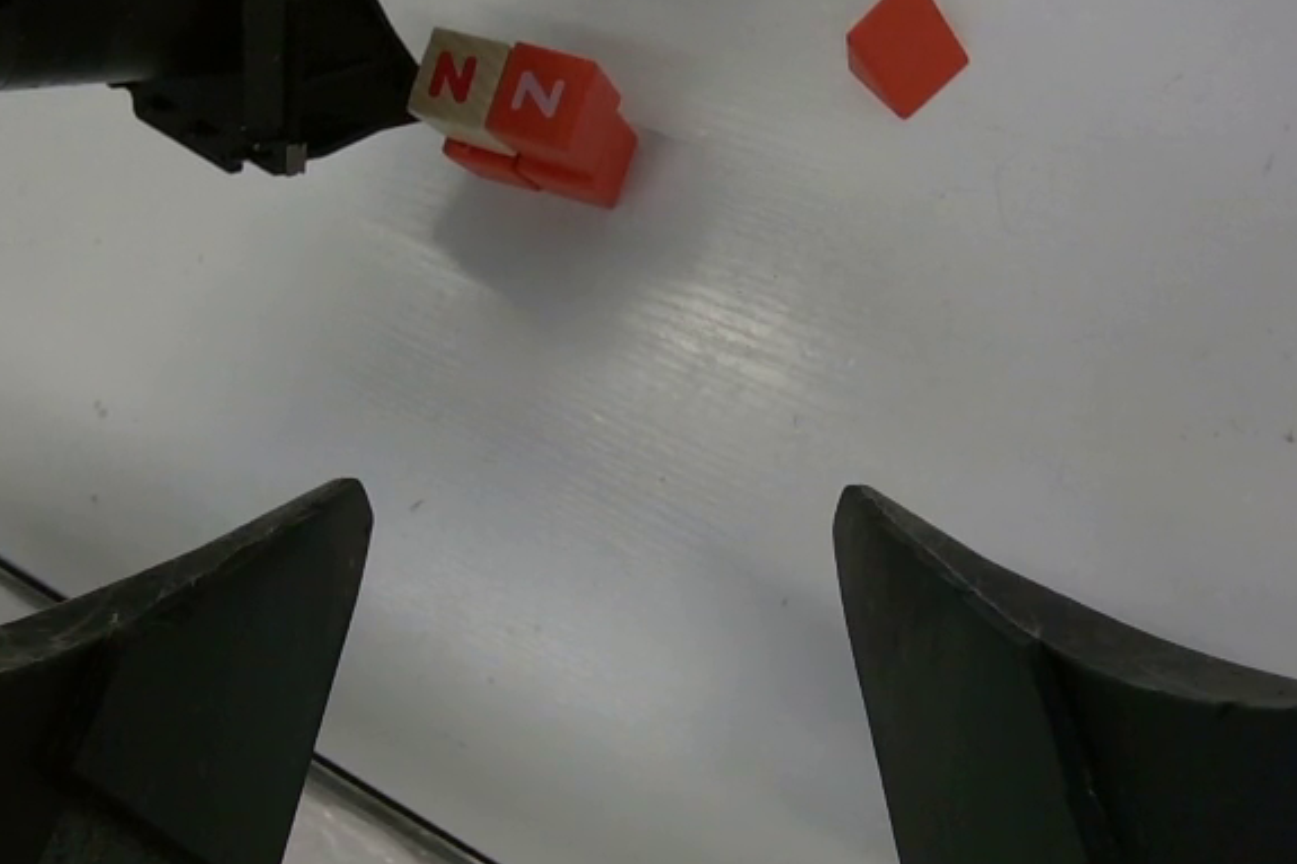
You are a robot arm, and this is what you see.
**If the photo were rotated 180 degrees, would the red block at [905, 53] be to the right or left of the tan block at [459, 80]?**
left

**Approaching the red lettered cube at [598, 188] to sweep it over to the red block at [905, 53]: come at it from the left or right, in camera terms?**
left

